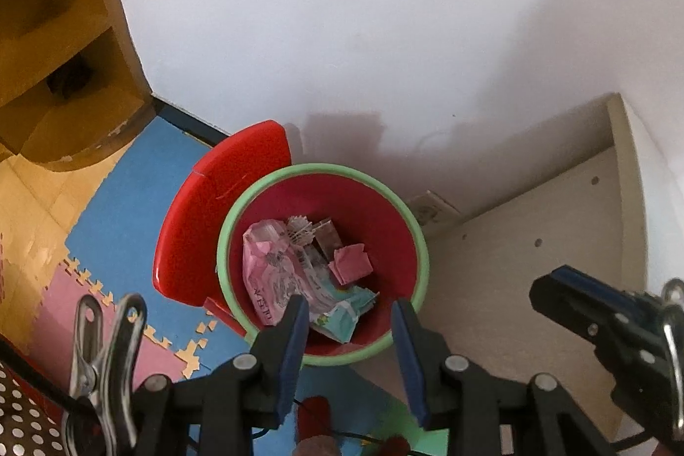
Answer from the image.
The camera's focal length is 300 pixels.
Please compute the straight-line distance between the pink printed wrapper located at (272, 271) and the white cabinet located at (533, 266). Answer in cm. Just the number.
32.5
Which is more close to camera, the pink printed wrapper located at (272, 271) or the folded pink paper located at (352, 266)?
pink printed wrapper
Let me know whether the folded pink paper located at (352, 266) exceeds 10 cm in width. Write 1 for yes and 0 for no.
0
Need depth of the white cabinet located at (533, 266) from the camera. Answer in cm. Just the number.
30.9
